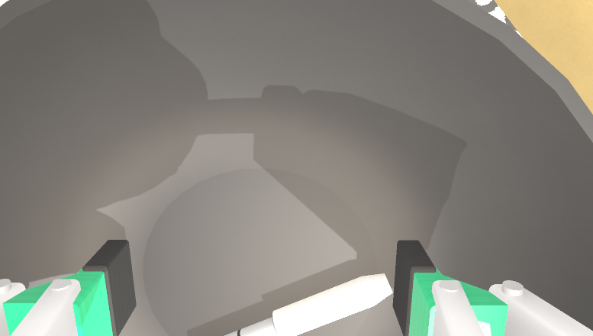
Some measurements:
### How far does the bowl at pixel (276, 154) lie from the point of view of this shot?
The bowl at pixel (276, 154) sits about 13.0 centimetres away.

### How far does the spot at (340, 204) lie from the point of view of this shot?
The spot at (340, 204) sits about 13.5 centimetres away.

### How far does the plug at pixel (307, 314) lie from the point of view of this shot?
The plug at pixel (307, 314) sits about 13.7 centimetres away.

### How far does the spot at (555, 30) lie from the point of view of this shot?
The spot at (555, 30) sits about 10.7 centimetres away.

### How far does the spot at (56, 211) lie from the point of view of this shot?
The spot at (56, 211) sits about 12.5 centimetres away.

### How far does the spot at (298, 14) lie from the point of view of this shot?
The spot at (298, 14) sits about 9.6 centimetres away.

